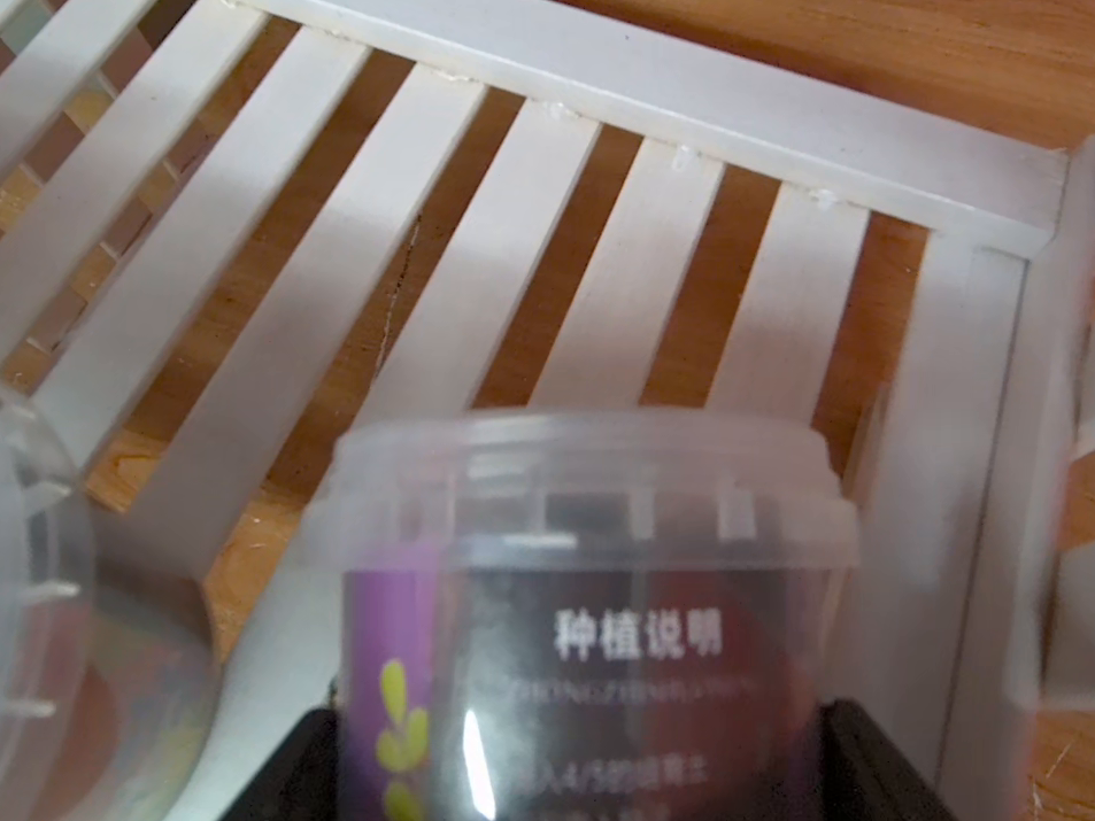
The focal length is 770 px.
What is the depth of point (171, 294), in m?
0.164
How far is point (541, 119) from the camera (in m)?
0.180
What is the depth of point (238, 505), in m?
0.143
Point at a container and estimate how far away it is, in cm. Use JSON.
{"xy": [623, 711], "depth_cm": 6.7}
